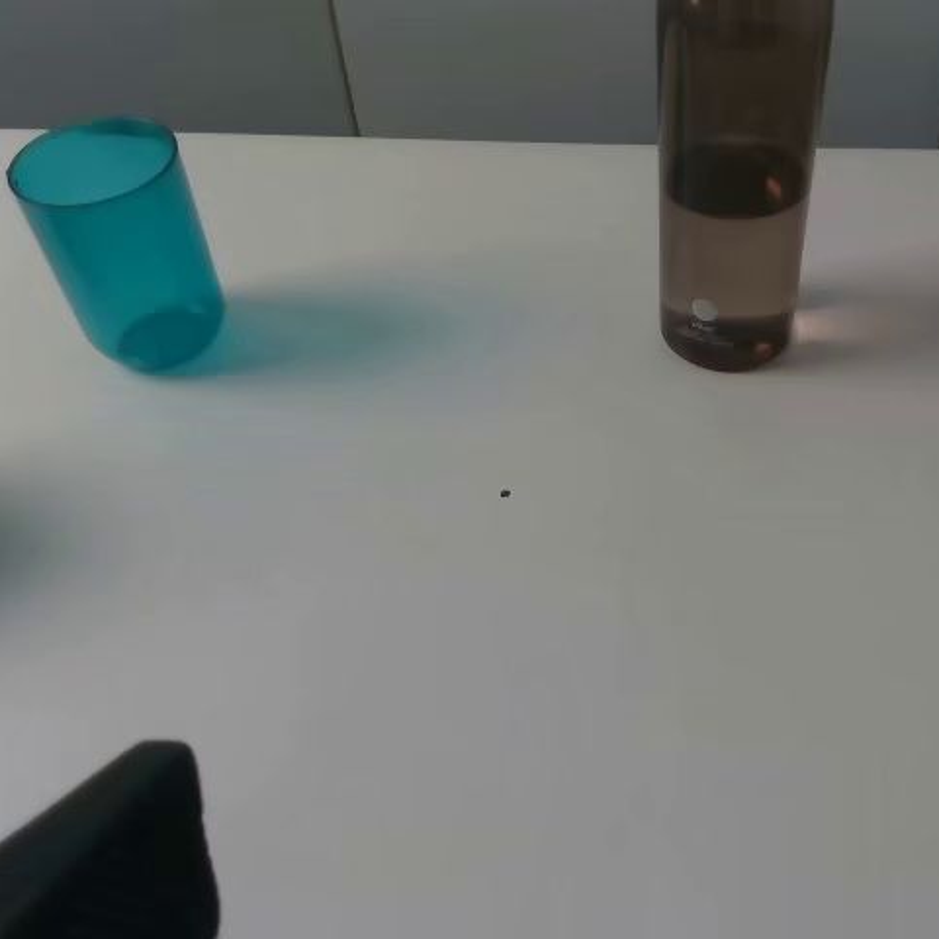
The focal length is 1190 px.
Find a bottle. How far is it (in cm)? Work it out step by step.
Pixel: (740, 218)
Endpoints: (660, 186), (810, 186)
Size in the image = 810 - 660 = 150 px
True size ≈ 6.1 cm
Distance from the camera = focal length · true size / size in the image = 1190 · 6.1 / 150 = 48.4 cm
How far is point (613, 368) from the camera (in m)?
0.55
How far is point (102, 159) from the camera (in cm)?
52.4
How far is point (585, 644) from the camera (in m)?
0.44
